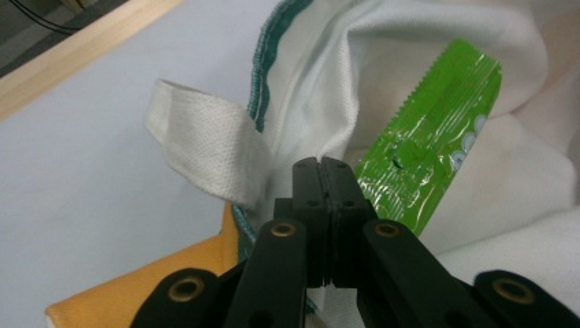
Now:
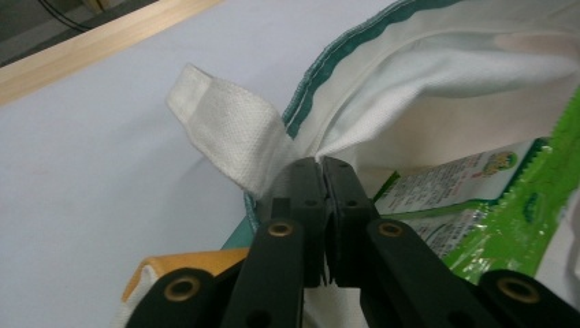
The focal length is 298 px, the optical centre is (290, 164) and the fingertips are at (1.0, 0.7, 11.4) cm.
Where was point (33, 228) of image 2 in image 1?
[34, 246]
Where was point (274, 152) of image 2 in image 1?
[249, 153]
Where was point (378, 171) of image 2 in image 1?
[355, 152]
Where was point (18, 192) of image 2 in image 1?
[16, 212]
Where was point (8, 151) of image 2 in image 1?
[2, 173]
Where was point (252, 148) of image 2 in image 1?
[230, 157]
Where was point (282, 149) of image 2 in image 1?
[255, 148]
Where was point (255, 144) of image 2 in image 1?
[231, 152]
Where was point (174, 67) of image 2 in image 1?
[151, 71]
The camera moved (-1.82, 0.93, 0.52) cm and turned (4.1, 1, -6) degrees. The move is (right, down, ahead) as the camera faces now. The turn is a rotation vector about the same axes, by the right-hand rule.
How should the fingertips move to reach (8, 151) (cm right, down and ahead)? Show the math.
Match in image 1: (2, 173)
Lens distortion: small
Without the rotation = (2, 173) rotated by (-4.1, -1, 6) degrees = (-9, 164)
Shift in x = -9 - 8 = -17 px
Pixels from centre = -9 - 290 = -299 px
Depth = (focal length * move right - pixels from centre * move ahead) / shift = (298 * (-1.82) - (-299) * 0.52) / (-17) = (-542.36 - (-155.48)) / (-17) = -386.88 / (-17) = 22.8 cm
Right of the camera ≈ -21.8 cm
Down from the camera ≈ -1.0 cm
From the fingertips = (right, down, depth) - fingertips = (-21.8, -1.0, 22.8) - (1.0, 0.7, 11.4) = (-22.8, -1.7, 11.4) cm
Between the fingers? no
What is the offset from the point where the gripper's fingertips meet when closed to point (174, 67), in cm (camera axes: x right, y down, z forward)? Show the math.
Match in image 1: (151, 71)
Lens distortion: small
Without the rotation = (151, 71) rotated by (-4.1, -1, 6) degrees = (157, 79)
Shift in x = 157 - 174 = -17 px
Pixels from centre = 157 - 290 = -133 px
Depth = (focal length * move right - pixels from centre * move ahead) / shift = (298 * (-1.82) - (-133) * 0.52) / (-17) = (-542.36 - (-69.16)) / (-17) = -473.2 / (-17) = 27.8 cm
Right of the camera = (x - centre x) * depth / focal length = (174 - 290) * 27.8 / 298 = -10.8 cm
Down from the camera = (y - centre y) * depth / focal length = (67 - 164) * 27.8 / 298 = -9.0 cm
From the fingertips = (right, down, depth) - fingertips = (-10.8, -9.0, 27.8) - (1.0, 0.7, 11.4) = (-11.8, -9.7, 16.4) cm
Between the fingers? no
